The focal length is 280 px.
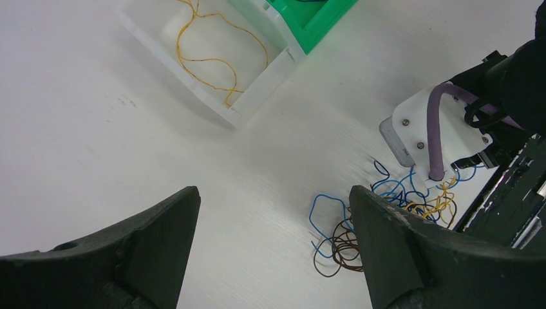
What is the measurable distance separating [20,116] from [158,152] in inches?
7.98

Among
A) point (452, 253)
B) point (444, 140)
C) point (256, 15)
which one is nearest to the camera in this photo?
point (452, 253)

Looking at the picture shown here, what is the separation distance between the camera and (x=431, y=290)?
7.1 centimetres

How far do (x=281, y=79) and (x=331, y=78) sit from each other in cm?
6.7

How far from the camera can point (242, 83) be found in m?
0.362

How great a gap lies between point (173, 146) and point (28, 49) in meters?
0.243

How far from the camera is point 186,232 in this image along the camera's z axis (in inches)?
4.95

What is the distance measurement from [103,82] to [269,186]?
26.6 centimetres

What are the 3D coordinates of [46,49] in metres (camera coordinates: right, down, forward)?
(-0.318, -0.145, 0.379)

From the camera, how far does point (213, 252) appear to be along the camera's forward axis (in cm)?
37.7

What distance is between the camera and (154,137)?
375 mm

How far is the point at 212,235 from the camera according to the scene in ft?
1.234

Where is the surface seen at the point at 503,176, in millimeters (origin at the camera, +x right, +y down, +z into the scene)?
(288, 26, 351)

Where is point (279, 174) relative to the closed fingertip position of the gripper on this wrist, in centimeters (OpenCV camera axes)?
(0.5, 0.7, 21.8)

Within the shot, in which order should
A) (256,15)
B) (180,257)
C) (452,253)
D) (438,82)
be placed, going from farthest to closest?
(438,82) → (256,15) → (180,257) → (452,253)

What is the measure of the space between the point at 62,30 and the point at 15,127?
150 millimetres

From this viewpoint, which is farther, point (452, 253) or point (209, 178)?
point (209, 178)

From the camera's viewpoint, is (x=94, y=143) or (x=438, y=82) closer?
(x=438, y=82)

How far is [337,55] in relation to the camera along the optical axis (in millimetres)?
357

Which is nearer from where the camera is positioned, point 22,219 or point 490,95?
point 490,95

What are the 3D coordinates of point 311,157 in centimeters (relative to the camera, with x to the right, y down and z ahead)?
(4.5, 0.3, 36.4)

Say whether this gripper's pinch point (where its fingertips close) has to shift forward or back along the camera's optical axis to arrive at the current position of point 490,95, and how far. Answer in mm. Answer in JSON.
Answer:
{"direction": "forward", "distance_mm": 57}

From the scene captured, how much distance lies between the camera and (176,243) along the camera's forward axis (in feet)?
0.371

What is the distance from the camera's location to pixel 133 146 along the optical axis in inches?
14.86

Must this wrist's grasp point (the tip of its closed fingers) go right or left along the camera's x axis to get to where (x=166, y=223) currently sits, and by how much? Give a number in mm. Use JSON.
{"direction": "left", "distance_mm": 39}

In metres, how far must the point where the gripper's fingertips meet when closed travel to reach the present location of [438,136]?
0.127

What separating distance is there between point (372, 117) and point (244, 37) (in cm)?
19.4
